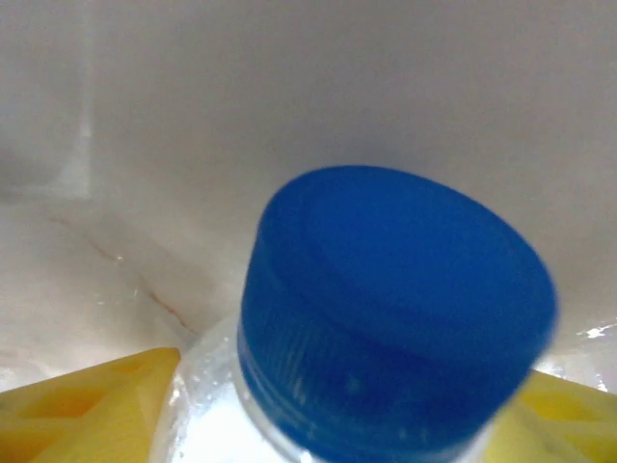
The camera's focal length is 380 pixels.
Do we move right or left to line up with the blue-capped bottle at pixel column 399, row 313? Reply in plain English.
=> The blue-capped bottle at pixel column 399, row 313 lies to the gripper's right.
